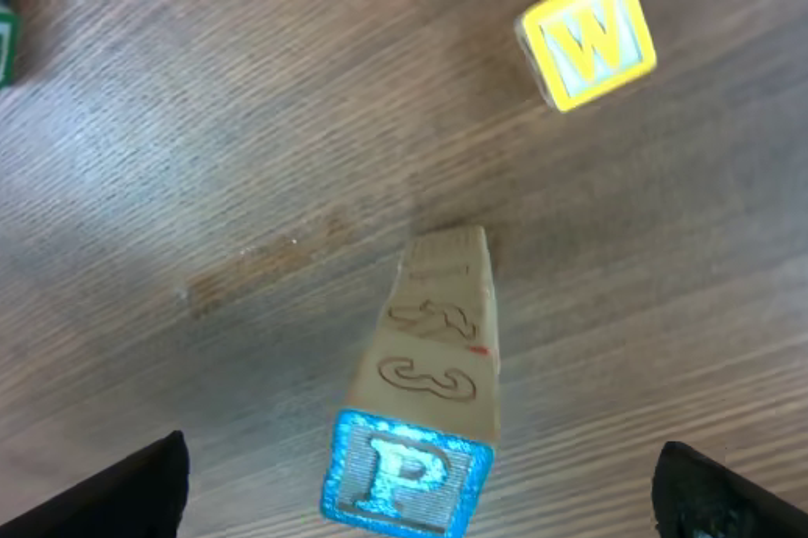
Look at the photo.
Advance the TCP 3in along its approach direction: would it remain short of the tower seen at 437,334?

No

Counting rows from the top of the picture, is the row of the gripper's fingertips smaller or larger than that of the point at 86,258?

Larger

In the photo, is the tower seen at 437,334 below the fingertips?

No

